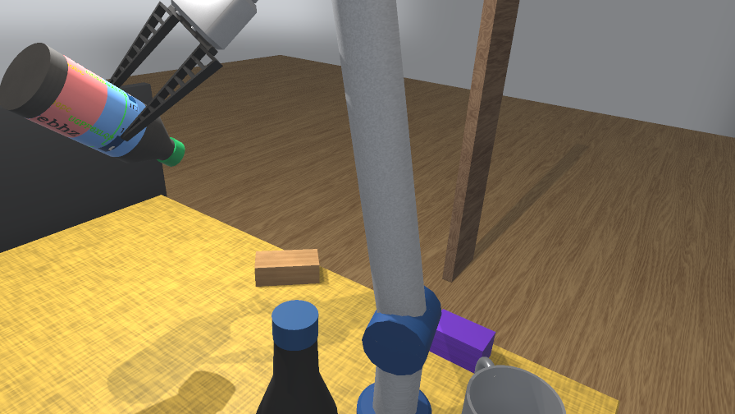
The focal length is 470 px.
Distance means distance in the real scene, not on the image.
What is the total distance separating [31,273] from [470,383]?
2.162 feet

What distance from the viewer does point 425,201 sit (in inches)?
97.39

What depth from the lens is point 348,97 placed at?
351 mm

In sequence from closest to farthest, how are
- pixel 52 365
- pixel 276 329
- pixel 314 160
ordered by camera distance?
pixel 276 329 < pixel 52 365 < pixel 314 160

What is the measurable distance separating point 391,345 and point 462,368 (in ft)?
0.699

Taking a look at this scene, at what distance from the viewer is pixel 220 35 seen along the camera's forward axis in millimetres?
429

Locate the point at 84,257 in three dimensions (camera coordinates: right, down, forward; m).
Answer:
(-0.452, 0.080, 0.756)

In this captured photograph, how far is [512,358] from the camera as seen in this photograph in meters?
0.606

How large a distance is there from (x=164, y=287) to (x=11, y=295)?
0.202 meters

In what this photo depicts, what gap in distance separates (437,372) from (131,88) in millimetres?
714

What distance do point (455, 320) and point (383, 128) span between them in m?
0.345

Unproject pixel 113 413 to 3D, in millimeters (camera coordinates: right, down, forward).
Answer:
(-268, 218, 501)

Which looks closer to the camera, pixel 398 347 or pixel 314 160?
pixel 398 347

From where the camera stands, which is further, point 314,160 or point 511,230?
point 314,160

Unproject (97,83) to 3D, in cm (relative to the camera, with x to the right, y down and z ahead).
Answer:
(-23.8, -10.9, 41.8)

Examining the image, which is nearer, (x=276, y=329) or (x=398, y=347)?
(x=276, y=329)

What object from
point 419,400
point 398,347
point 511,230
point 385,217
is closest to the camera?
point 385,217

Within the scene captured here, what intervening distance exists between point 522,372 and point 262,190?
7.057ft

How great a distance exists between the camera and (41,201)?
30.85 inches

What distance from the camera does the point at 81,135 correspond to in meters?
0.424

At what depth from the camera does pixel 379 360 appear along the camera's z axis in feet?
1.394

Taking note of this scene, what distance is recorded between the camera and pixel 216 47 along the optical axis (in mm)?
437

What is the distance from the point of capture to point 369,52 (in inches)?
12.84
